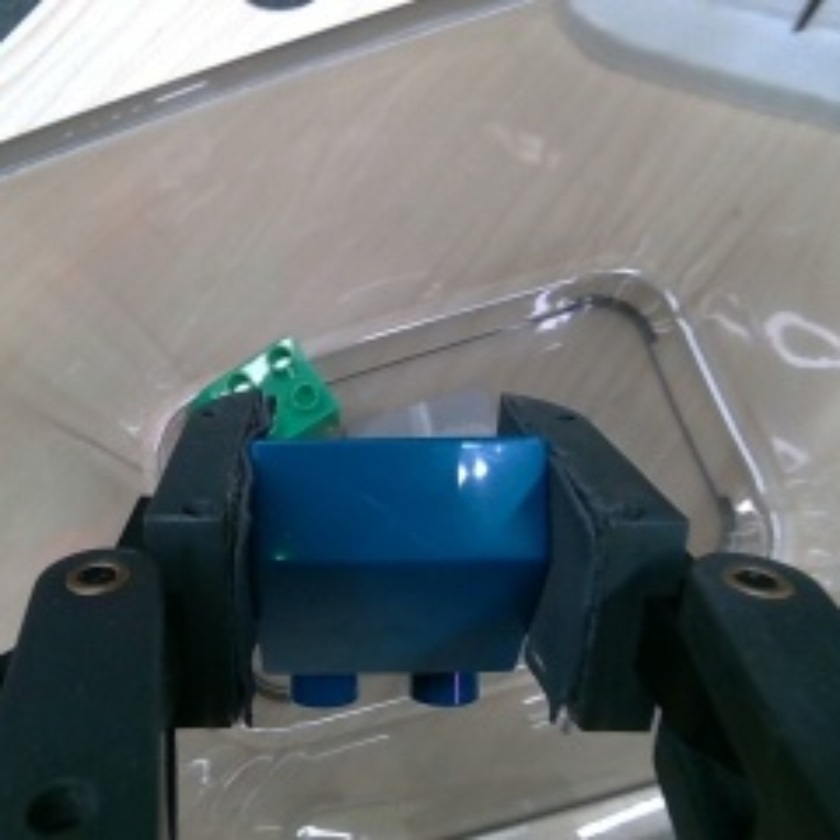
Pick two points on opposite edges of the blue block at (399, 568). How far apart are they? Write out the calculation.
Real size ≈ 3.0 cm
Opposite edges: (399, 439), (399, 670)
Apparent size = 670 - 439 = 231 px
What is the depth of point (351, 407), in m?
0.272
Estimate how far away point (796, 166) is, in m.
0.282
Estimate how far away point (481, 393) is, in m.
0.269
